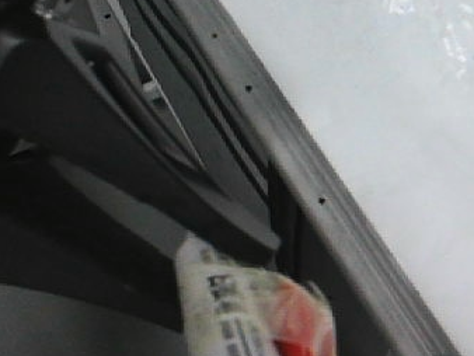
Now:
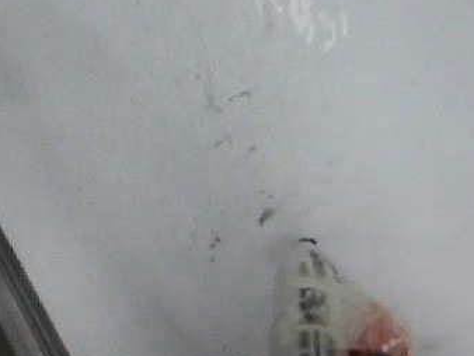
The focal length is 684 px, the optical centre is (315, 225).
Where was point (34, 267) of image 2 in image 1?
[315, 121]
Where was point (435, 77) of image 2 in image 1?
out of view
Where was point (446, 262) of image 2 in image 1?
out of view
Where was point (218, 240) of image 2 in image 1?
out of view
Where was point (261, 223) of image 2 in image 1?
out of view
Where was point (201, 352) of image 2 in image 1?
out of view
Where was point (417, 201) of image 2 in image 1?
out of view
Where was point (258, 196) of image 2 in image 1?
out of view
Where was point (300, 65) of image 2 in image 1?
out of view
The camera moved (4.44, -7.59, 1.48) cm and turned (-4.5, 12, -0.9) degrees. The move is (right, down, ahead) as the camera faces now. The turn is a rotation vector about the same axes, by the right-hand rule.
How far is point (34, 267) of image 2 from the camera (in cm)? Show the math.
Match in image 1: (315, 121)
Lens distortion: small
With the camera's turn undone = (315, 121) rotated by (4.5, -12, 0.9) degrees = (171, 61)
Disparity in y = 61 - 267 = -206 px
Pixels from centre = 61 - 225 = -164 px
Depth = (focal length * move down - pixels from centre * move ahead) / disparity = (684 * (-7.59) - (-164) * 1.48) / (-206) = (-5191.56 - (-242.72)) / (-206) = -4948.84 / (-206) = 24.0 cm
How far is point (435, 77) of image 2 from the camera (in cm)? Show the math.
Match in image 1: out of view, so can't triangulate
Depth by eye: about 18.2 cm
